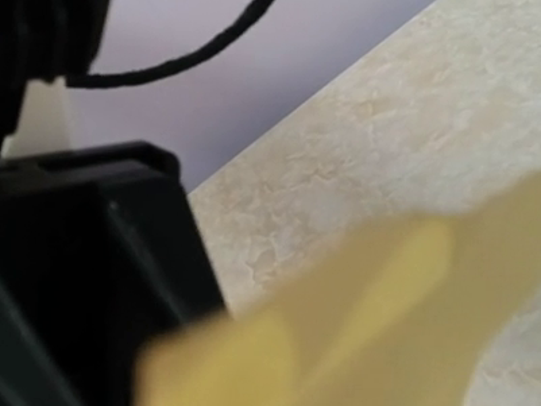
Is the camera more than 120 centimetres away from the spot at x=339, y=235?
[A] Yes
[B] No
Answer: B
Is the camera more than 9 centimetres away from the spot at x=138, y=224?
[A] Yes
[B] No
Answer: A
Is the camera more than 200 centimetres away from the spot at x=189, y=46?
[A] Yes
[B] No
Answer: B
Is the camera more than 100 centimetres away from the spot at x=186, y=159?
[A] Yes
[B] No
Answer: B
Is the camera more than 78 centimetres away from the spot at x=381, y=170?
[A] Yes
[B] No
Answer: B
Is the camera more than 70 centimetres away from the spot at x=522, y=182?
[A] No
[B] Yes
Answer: A
